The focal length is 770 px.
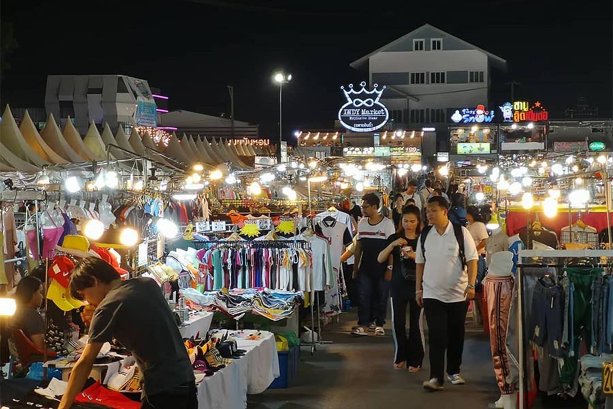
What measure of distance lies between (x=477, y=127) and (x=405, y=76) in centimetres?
836

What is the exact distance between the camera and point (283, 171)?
1655cm

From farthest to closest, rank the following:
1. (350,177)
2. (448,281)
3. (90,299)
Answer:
(350,177)
(448,281)
(90,299)

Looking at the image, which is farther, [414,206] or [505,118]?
[505,118]

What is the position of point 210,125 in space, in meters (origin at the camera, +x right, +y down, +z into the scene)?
(-6.98, -5.69, 56.00)

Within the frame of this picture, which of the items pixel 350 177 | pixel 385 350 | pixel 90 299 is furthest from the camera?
pixel 350 177

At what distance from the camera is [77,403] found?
4.94 m

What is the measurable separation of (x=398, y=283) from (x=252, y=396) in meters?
2.06

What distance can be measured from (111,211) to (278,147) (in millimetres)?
23459

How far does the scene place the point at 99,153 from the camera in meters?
16.9

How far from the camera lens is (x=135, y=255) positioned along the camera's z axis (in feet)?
21.5

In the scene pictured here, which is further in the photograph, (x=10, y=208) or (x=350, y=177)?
(x=350, y=177)

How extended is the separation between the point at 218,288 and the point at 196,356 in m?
3.27

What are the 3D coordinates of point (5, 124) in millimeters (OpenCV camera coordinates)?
(-4954, -1316, 12719)

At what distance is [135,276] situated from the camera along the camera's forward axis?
6.47 metres

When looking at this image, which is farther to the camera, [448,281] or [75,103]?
[75,103]

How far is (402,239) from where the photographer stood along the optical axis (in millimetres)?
8656

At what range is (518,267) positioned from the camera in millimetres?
6141

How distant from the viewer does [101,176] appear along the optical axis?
37.6ft

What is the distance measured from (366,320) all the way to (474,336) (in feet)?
4.88

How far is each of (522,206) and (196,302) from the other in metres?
5.27

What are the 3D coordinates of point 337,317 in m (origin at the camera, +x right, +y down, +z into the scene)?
(0.48, 1.75, 12.00)

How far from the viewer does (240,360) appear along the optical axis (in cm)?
659
